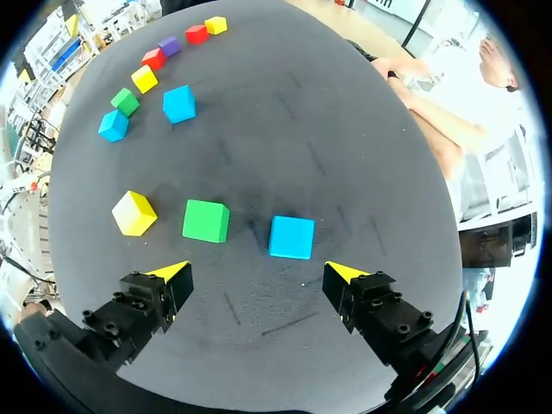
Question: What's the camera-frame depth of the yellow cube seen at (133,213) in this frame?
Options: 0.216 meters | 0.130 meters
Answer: 0.130 meters

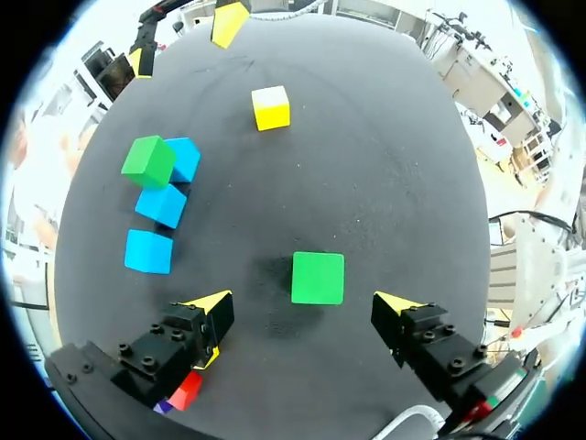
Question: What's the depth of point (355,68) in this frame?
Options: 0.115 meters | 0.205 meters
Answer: 0.205 meters

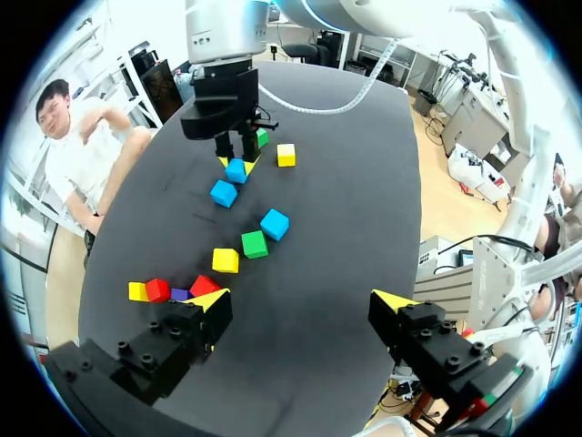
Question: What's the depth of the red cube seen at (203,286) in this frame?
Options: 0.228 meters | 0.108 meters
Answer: 0.228 meters

